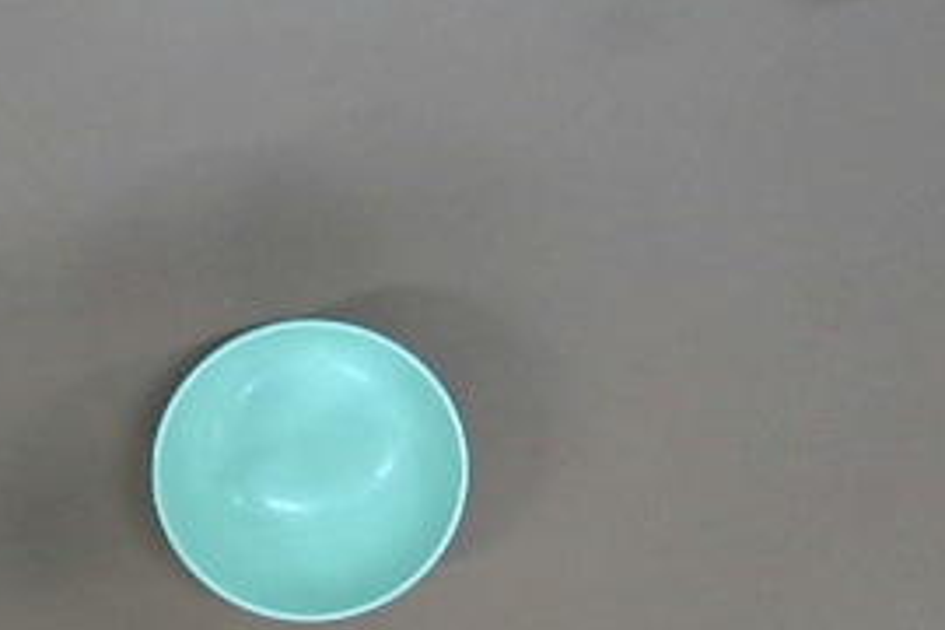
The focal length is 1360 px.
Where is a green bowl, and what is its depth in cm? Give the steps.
Position in the image: (309, 467)
Endpoints: (202, 580), (419, 362)
Size in pixels = √((419 − 202)² + (580 − 362)²) = 308 px
True size ≈ 13.6 cm
Depth = focal length × true size ÷ size in pixels = 1360 × 13.6 ÷ 308 = 60.1 cm
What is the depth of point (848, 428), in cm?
63.0
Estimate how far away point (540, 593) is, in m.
0.64
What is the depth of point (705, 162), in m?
0.61
